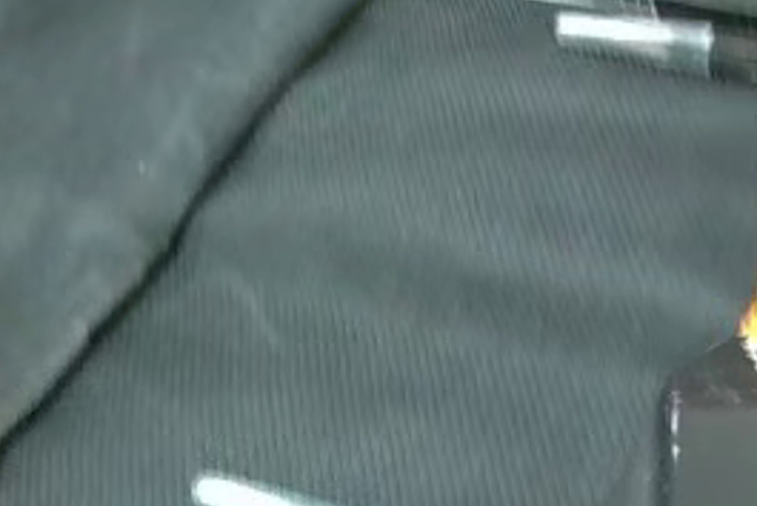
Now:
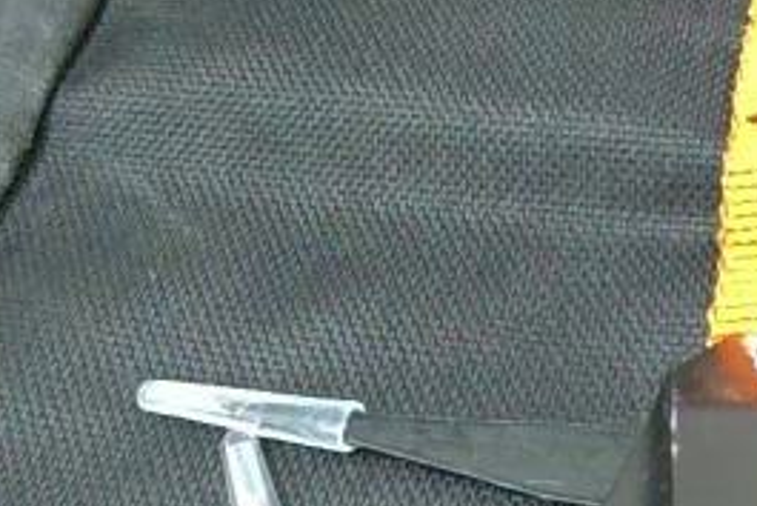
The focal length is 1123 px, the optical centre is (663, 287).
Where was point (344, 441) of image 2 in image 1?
out of view
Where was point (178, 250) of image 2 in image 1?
[257, 359]
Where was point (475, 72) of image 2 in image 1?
[543, 224]
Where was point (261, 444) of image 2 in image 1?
out of view
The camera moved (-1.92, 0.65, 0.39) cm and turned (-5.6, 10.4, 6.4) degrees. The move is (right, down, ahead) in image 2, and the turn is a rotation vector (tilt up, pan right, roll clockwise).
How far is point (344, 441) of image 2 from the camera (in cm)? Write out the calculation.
In image 1: out of view, so can't triangulate
Estimated depth ≈ 10.4 cm
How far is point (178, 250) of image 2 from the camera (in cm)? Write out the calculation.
In image 1: (257, 359)
Lens distortion: small
With the camera's turn undone = (257, 359) rotated by (5.6, -10.4, -6.4) degrees = (15, 311)
Parallax in x = 15 − 178 = -163 px
Pixels from centre = 15 − 663 = -648 px
Depth = (focal length × move right − pixels from centre × move ahead) ÷ parallax = (1123 × (-1.92) − (-648) × 0.39) ÷ (-163) = (-2156.16 − (-252.72)) ÷ (-163) = -1903.44 ÷ (-163) = 11.7 cm
